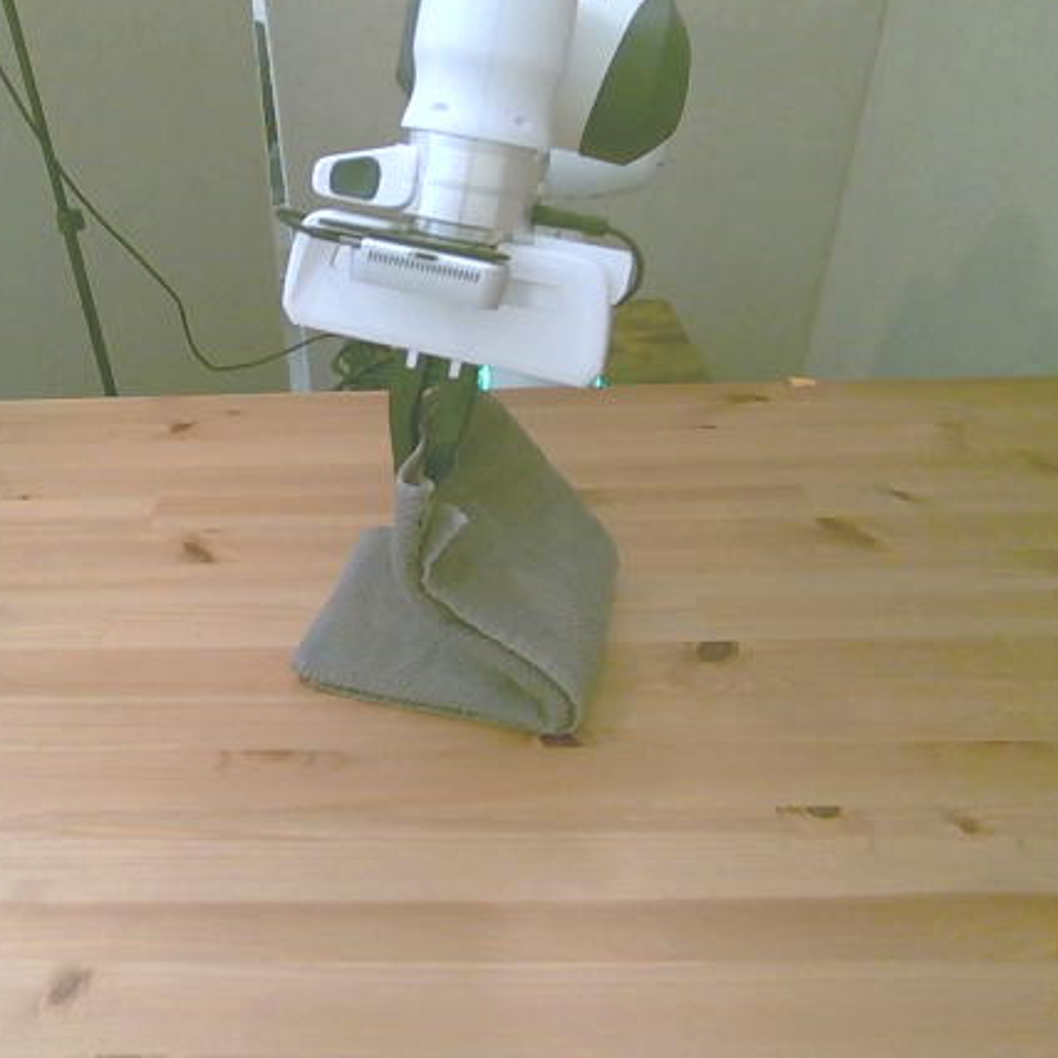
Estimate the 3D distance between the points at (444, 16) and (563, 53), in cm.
6.9
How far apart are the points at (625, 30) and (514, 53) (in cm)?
11.5
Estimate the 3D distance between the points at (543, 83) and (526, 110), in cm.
1.8
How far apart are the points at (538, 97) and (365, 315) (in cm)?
15.8
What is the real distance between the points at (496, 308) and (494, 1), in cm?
16.2
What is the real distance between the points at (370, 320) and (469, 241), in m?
0.080
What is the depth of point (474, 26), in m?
0.499
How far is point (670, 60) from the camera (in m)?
0.577
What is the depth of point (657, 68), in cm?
57.3
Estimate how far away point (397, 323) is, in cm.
57.9
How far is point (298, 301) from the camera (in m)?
0.594
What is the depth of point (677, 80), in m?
0.586
